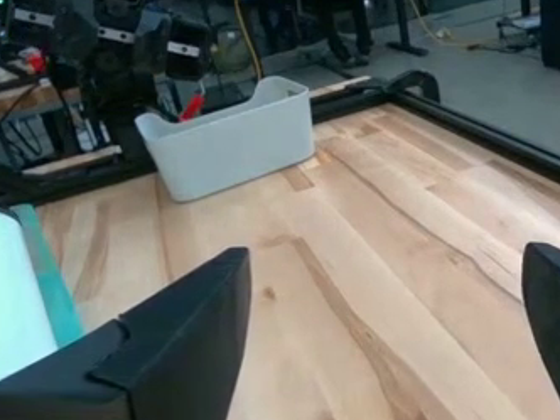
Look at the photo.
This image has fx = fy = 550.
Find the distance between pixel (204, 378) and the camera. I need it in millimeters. 83
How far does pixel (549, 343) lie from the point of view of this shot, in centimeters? 9
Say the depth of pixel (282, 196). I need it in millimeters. 589
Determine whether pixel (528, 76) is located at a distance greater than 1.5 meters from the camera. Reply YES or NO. YES
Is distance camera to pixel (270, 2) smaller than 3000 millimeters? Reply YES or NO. NO
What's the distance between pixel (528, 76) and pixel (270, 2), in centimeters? 220
